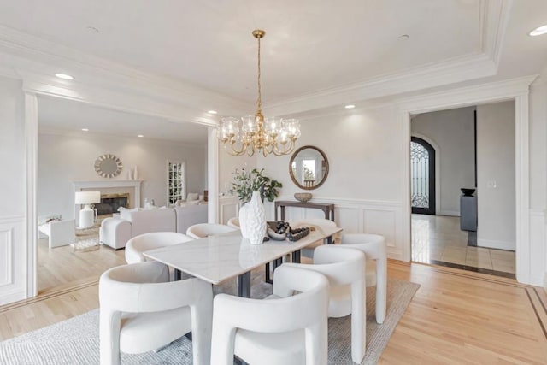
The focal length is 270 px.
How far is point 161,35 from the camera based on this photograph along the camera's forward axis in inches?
102

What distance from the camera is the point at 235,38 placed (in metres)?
2.66

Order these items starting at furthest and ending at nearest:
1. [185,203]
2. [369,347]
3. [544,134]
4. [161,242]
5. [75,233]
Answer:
[185,203], [75,233], [544,134], [161,242], [369,347]

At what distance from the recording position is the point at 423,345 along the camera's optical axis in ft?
6.98

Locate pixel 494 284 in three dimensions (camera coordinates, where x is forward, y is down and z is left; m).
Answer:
(3.26, 1.23, -2.67)

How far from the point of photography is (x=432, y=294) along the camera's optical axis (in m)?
3.01

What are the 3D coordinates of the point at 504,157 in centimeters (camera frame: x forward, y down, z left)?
(464, -43, -398)

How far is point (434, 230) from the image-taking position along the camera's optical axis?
20.8 ft

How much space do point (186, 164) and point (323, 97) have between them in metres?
7.04

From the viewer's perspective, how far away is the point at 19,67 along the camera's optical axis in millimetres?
2789

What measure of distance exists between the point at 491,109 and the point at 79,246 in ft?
25.9

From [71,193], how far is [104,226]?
10.8 ft

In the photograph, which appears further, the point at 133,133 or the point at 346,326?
the point at 133,133

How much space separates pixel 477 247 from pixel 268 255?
4.60 meters

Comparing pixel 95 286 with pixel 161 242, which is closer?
pixel 161 242

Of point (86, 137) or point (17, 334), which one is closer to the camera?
point (17, 334)

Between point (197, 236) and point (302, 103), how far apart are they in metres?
2.91

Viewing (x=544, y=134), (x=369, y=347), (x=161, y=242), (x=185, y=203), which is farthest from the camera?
(x=185, y=203)

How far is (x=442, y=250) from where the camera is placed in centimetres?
473

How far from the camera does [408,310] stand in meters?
2.66

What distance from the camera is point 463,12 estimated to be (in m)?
2.25

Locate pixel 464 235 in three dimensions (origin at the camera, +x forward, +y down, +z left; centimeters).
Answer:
(575, 113, -407)

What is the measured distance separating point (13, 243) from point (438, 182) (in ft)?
32.1
